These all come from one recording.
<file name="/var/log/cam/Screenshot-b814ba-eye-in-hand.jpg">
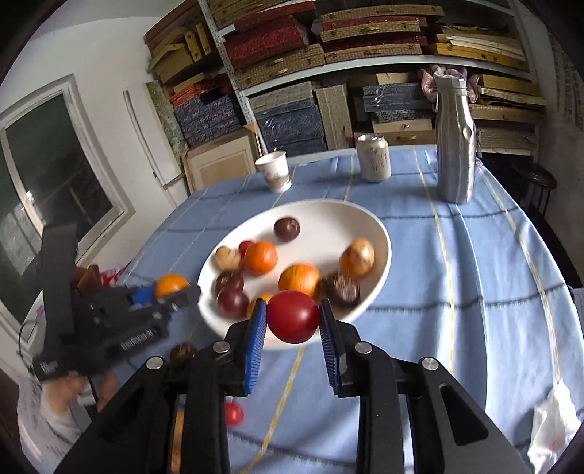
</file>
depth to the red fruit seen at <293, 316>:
11.0 cm.
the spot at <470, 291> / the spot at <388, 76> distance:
125.3 cm.
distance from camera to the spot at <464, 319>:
17.3 cm.
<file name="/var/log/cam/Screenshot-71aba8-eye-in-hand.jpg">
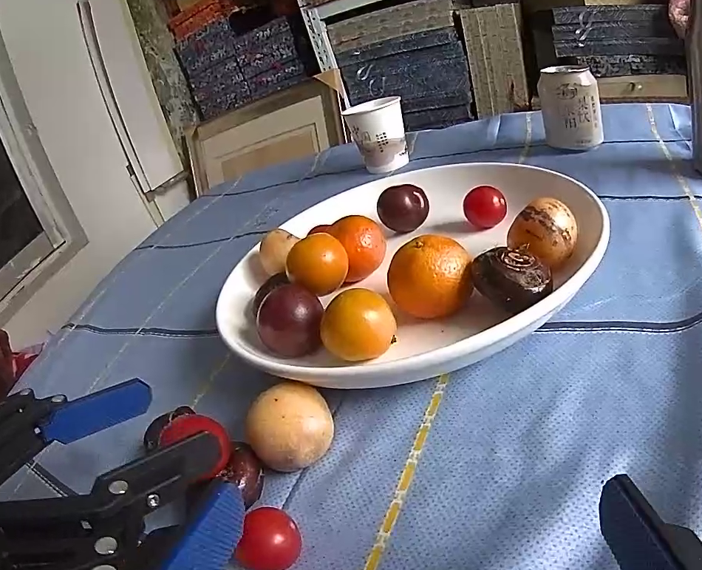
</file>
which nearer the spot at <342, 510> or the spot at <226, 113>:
The spot at <342, 510>.
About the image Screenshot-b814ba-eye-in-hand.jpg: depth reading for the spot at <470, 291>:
18.8 cm.
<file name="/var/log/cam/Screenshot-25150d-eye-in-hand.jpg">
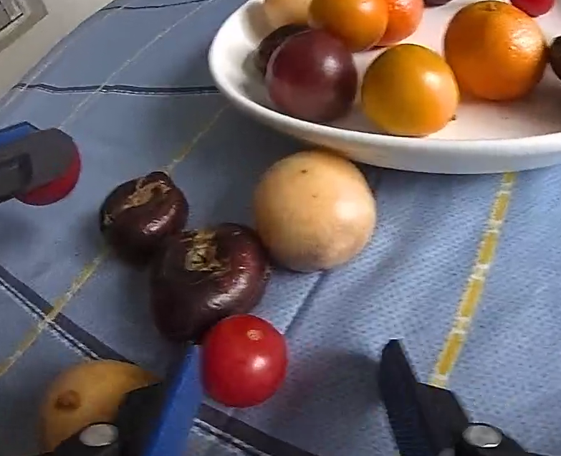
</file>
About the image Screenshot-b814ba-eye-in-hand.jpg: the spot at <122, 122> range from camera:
98.5 cm.
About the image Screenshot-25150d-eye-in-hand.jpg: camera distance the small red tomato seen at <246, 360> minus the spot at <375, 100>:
-4.5 cm.
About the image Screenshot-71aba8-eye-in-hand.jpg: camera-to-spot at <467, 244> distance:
31.5 cm.
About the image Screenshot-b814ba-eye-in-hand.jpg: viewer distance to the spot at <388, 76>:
88.3 cm.
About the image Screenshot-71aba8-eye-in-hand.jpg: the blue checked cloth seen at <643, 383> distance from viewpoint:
17.2 cm.
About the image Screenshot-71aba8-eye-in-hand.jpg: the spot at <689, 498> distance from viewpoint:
11.6 cm.
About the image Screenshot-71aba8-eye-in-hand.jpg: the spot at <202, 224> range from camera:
62.6 cm.
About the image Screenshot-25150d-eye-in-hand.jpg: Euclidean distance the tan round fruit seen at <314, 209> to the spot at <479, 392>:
7.5 cm.
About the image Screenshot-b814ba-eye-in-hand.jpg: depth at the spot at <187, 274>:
38.0 cm.
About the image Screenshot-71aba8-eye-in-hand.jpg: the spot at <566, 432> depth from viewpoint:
16.8 cm.
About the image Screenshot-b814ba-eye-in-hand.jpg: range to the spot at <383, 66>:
88.0 cm.
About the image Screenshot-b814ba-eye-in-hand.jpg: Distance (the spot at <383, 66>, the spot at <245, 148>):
98.5 cm.
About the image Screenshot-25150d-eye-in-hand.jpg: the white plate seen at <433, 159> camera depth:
13.3 cm.
